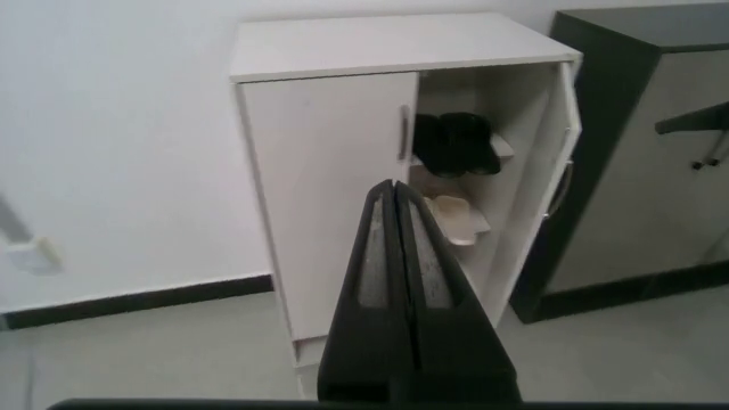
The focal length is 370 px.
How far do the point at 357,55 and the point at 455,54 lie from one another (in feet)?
0.416

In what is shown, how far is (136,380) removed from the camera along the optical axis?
0.860 meters

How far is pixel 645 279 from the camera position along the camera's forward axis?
3.249 feet

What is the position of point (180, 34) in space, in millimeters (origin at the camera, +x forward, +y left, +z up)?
(615, 301, 288)

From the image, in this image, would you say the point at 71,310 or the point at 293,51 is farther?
the point at 71,310

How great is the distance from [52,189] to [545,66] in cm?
91.8

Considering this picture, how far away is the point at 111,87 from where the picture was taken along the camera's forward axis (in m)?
0.642

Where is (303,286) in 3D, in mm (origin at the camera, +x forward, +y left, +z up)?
(673, 107, -139)

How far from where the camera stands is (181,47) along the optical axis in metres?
0.627

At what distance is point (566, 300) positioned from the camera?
3.102ft

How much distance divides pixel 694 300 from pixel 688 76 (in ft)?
2.628

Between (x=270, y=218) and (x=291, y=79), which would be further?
(x=270, y=218)

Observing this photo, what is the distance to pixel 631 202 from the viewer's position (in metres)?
0.735

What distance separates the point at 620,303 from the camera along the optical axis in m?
1.037

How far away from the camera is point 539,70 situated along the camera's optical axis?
1.865 feet

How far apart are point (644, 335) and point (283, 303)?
0.950 metres

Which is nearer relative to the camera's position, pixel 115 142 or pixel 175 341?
pixel 115 142

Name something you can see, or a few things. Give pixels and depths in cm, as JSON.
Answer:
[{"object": "cabinet", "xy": [329, 171], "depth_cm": 52.8}]
